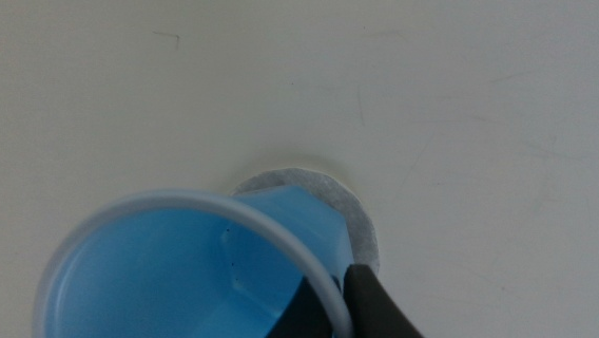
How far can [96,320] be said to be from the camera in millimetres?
148

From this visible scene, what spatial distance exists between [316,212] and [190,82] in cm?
10.1

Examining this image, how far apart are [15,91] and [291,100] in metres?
0.164

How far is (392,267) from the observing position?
249 mm

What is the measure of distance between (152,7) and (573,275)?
263 mm

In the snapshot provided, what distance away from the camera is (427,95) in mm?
246

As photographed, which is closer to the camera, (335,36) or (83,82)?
(335,36)

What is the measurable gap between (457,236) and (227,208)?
0.410 feet

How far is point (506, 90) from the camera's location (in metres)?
0.240

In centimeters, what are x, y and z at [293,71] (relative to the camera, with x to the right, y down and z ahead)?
(-0.3, -5.3, 25.8)

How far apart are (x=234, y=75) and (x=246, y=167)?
0.166 ft

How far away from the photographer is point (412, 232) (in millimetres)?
247

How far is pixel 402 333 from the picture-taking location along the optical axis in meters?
0.083

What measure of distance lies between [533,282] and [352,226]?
0.094 m

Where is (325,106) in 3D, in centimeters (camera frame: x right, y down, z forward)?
(1.4, -3.4, 25.5)

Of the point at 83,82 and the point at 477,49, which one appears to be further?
the point at 83,82

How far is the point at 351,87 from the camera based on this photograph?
0.253m

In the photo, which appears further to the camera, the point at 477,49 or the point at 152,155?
the point at 152,155

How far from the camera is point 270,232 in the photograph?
0.192m

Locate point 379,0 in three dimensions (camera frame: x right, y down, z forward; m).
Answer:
(0.042, -0.088, 0.251)

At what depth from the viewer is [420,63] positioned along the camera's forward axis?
0.811 ft
